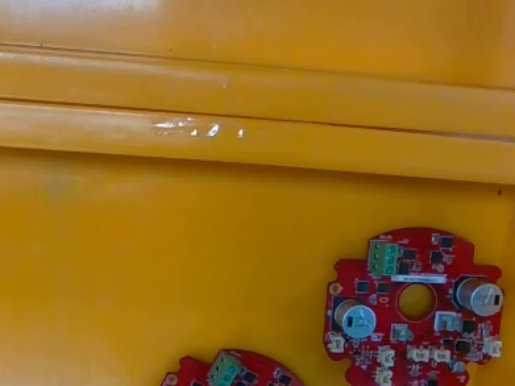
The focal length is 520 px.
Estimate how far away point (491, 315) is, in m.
0.26
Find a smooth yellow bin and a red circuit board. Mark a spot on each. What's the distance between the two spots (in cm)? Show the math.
Smooth yellow bin: at (106, 140), depth ≈ 17.5 cm
Red circuit board: at (432, 356), depth ≈ 25.9 cm
Difference across the image ≈ 17.2 cm
Depth difference = 25.9 - 17.5 = 8.4 cm
Total distance = √(difference across the image² + depth difference²) = √(17.2² + 8.4²) = 19.1 cm
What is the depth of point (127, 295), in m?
0.26
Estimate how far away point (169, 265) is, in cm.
25.6
